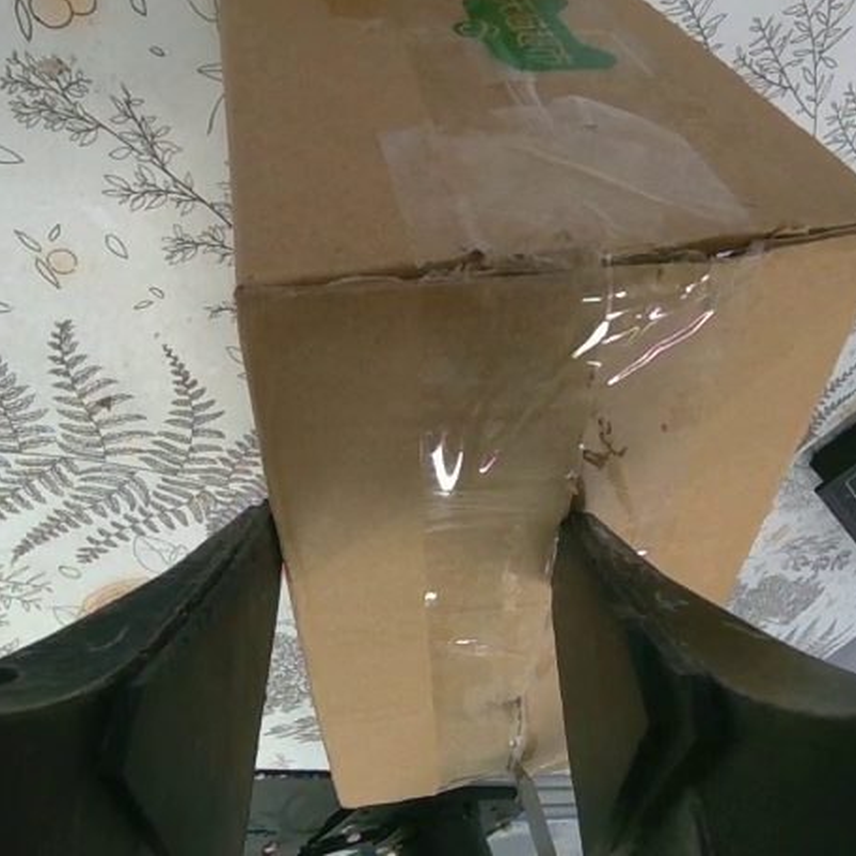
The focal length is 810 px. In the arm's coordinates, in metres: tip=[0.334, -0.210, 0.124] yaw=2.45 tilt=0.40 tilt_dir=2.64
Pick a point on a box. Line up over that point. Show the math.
Box: pixel (563, 249)
Going straight down, the gripper lands at: (424, 514)
Error right in the image ~ 0.016 m
Error up in the image ~ 0.059 m
Image right, in the arm's axes = (cos(yaw), sin(yaw)) = (cos(2.45), sin(2.45)) = (-0.770, 0.638)
Image up, in the arm's axes = (-sin(yaw), cos(yaw)) = (-0.638, -0.770)
Move = error right * image right + error up * image up = 0.016 * (-0.770, 0.638) + 0.059 * (-0.638, -0.770) = (-0.050, -0.035) m
New position = tip + move = (0.334, -0.210) + (-0.050, -0.035) = (0.284, -0.245) m
Distance to move = sqrt((-0.050)**2 + (-0.035)**2) = 0.061 m
Lined up already (within 0.02 m)? 0.061 >= 0.02, so no
